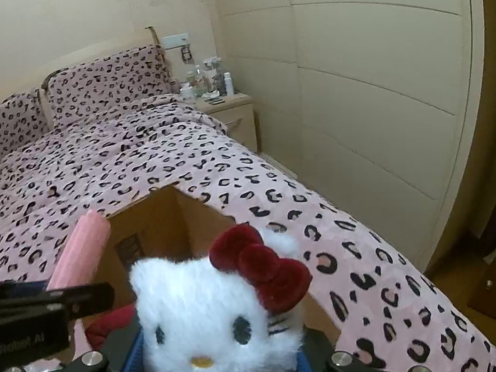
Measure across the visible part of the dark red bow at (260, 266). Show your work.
Actual size ≈ 3.2 cm
Endpoints: (221, 234), (300, 300)
Size in pixels = sqrt((300 - 221)^2 + (300 - 234)^2) = 103 px
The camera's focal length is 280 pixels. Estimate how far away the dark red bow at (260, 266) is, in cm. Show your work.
Depth = focal length * actual size / size in pixels = 280 * 3.2 / 103 = 8.7 cm
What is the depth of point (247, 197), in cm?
54.8
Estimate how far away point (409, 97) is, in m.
0.64
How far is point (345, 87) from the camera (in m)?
0.88
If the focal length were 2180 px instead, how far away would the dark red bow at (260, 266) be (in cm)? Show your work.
Depth = focal length * actual size / size in pixels = 2180 * 3.2 / 103 = 67.7 cm
